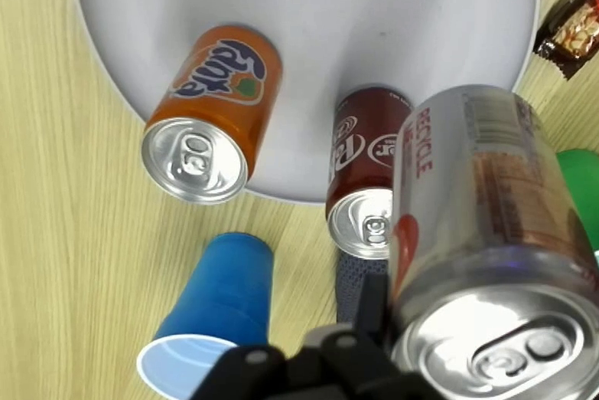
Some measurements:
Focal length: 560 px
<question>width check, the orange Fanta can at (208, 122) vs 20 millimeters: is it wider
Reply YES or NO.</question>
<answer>YES.</answer>
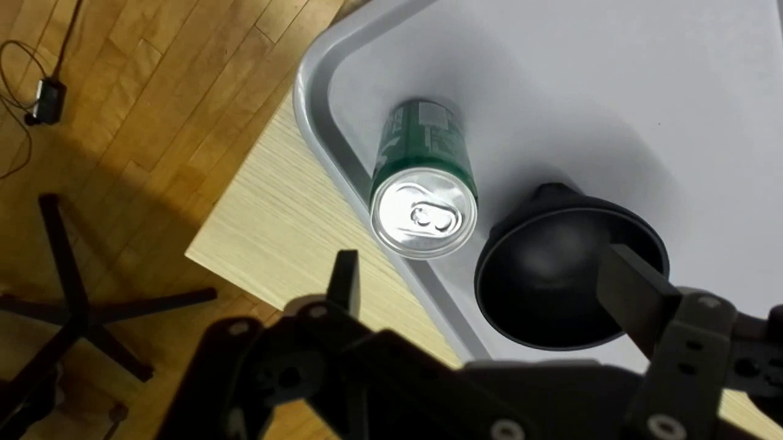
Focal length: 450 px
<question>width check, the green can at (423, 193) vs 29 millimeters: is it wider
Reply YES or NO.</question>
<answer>YES.</answer>
